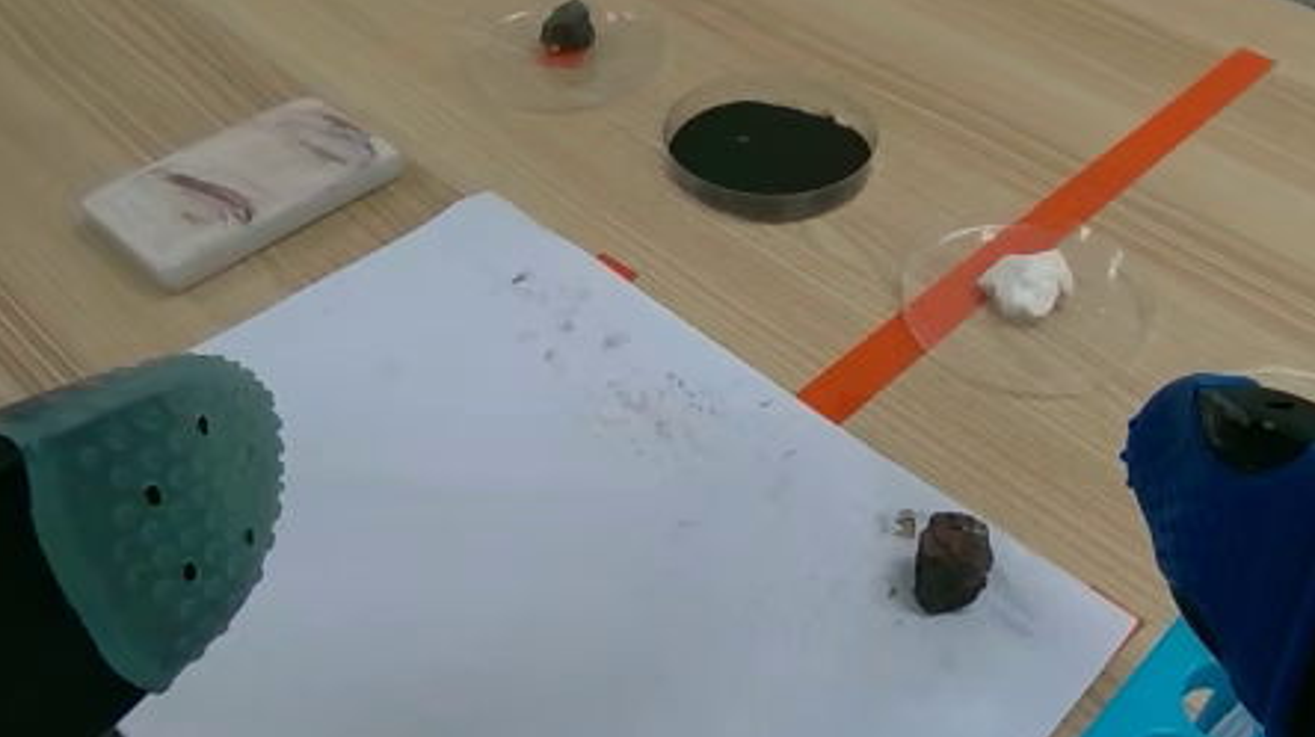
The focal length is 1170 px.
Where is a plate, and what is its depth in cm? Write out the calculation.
Position in the image: (244, 184)
Endpoints: (117, 248), (371, 134)
Size in pixels = sqrt((371 - 117)**2 + (248 - 134)**2) = 278 px
Actual size ~ 10.0 cm
Depth = focal length * actual size / size in pixels = 1170 * 10.0 / 278 = 42.1 cm
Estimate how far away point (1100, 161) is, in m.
0.486
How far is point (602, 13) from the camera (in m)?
0.553
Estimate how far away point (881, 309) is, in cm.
41.9
